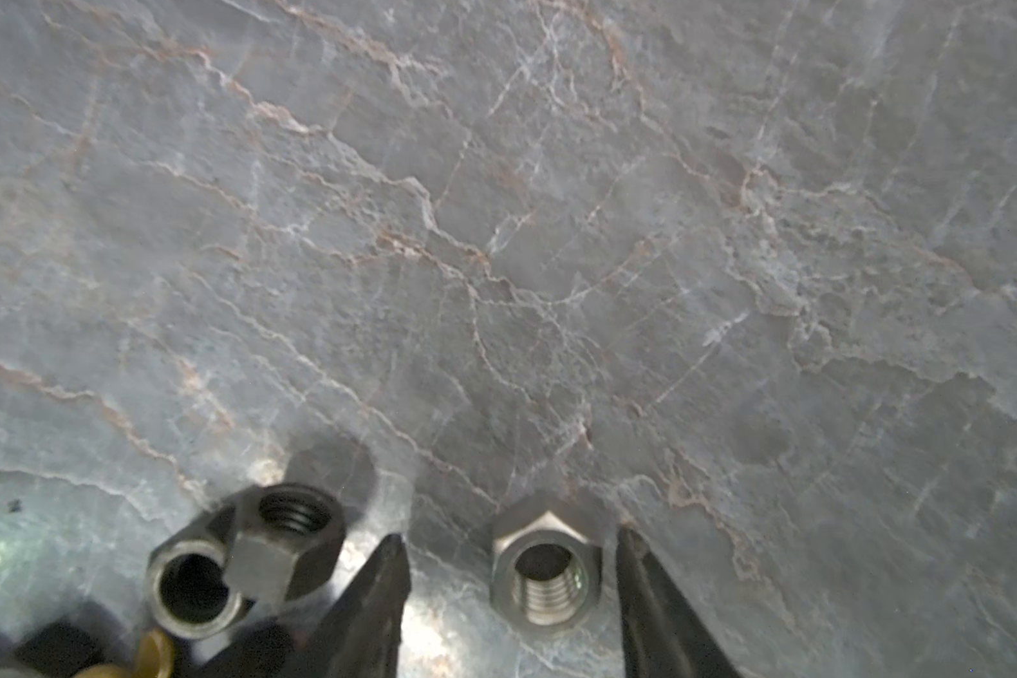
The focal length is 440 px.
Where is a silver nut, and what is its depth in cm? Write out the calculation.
Location: (545, 540)
Opposite edges: (544, 636), (548, 495)
Size in pixels = sqrt((548 - 544)^2 + (636 - 495)^2) = 141 px
Physical size: about 3.1 cm
Depth = focal length * physical size / size in pixels = 440 * 3.1 / 141 = 9.7 cm
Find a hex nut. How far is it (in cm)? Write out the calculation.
Location: (197, 607)
Opposite edges: (186, 527), (204, 637)
Size in pixels = sqrt((204 - 186)^2 + (637 - 527)^2) = 111 px
Physical size: about 2.2 cm
Depth = focal length * physical size / size in pixels = 440 * 2.2 / 111 = 8.7 cm
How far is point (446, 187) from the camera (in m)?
0.099
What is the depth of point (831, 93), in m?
0.100
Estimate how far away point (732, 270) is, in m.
0.101
